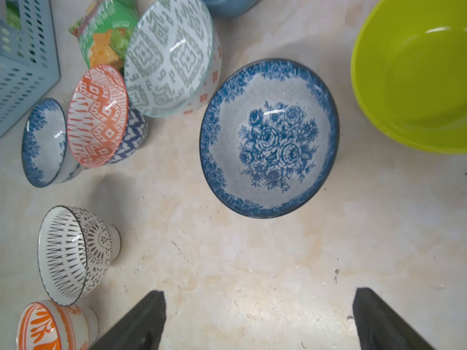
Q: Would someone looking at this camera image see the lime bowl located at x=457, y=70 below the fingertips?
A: No.
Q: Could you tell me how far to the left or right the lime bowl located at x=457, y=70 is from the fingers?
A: Maybe 14.4 cm to the right.
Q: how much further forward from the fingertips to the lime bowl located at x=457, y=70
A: About 10.5 cm along the axis.
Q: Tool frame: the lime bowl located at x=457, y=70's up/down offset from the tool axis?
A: 8.0 cm up in the wrist view.
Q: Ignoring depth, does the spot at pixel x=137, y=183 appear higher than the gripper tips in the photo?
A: Yes.
